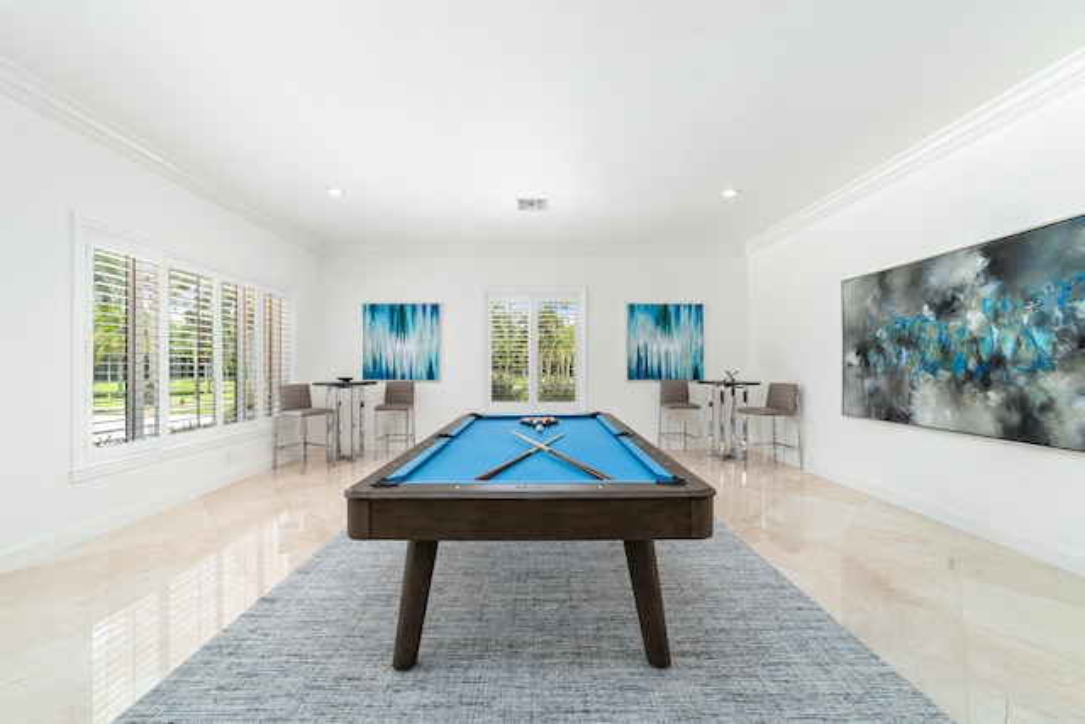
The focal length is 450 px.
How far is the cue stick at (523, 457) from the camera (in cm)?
200.6
